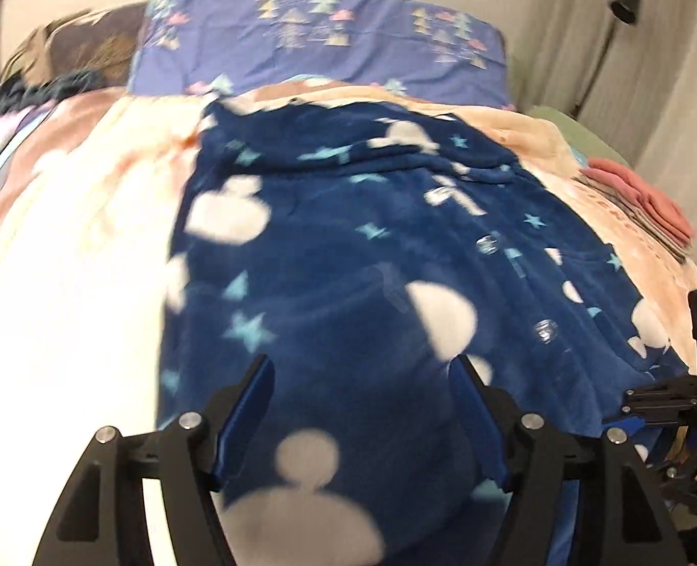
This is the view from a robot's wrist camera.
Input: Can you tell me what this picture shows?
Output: A dark blue plush garment with buttons, white rounded shapes and stars is spread out on a peach-coloured blanket, with a patterned pillow behind it, folded cloths to the right and black gripper fingers in the foreground.
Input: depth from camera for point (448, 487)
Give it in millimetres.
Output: 108
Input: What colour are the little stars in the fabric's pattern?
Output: The little stars are light blue or teal.
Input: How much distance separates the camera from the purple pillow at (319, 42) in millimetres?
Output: 834
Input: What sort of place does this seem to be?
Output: It looks like a bedroom, with the view facing along a bed.
